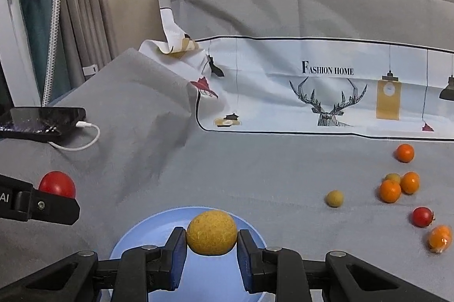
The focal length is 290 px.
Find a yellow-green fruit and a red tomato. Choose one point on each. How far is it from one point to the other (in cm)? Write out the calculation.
Yellow-green fruit: at (211, 233), depth: about 13.3 cm
Red tomato: at (56, 182), depth: about 18.6 cm
Difference in the image plane: about 11.2 cm
Depth difference = 18.6 - 13.3 = 5.3 cm
Straight-line distance = sqrt(difference in the image plane^2 + depth difference^2) = sqrt(11.2^2 + 5.3^2) = 12.4 cm
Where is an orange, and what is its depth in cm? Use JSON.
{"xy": [390, 189], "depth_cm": 40.8}
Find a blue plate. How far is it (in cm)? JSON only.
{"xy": [211, 284], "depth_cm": 33.0}
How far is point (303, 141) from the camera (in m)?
0.580
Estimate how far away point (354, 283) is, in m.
0.071
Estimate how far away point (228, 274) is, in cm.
33.8
